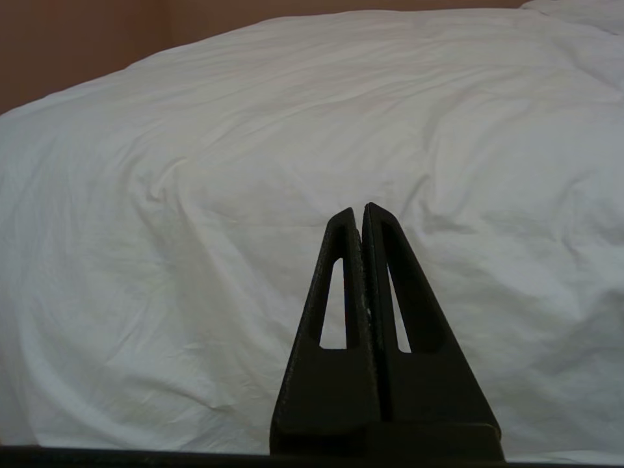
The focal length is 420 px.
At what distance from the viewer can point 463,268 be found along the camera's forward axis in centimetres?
43.4

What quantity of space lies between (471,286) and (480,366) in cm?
8.5

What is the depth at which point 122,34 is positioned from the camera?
2191 mm

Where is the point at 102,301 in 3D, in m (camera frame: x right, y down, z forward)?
(-0.237, 0.076, 0.484)

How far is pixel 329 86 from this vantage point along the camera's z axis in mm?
702

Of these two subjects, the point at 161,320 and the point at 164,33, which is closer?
the point at 161,320

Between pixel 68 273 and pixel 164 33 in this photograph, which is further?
pixel 164 33

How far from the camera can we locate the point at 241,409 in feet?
1.58

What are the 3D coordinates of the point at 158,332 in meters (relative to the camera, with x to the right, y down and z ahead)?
(-0.176, 0.114, 0.493)

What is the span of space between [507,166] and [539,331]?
17.9cm

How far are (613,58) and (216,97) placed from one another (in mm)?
738

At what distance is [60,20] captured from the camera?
5.791 feet

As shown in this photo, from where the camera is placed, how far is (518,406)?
0.43 m

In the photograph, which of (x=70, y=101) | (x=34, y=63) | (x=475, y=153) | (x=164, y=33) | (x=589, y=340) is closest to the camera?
(x=589, y=340)

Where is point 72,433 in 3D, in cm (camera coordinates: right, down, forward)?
(-26.0, 21.7, 46.1)

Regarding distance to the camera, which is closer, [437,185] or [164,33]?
[437,185]

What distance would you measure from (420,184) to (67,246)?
0.41 meters

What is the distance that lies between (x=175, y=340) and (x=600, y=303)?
17.94 inches

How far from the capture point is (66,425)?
45.9 centimetres

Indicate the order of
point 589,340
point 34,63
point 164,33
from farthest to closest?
point 164,33
point 34,63
point 589,340

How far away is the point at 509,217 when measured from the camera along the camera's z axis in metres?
0.44

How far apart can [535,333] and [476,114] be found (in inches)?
10.68

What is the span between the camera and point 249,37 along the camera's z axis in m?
1.22
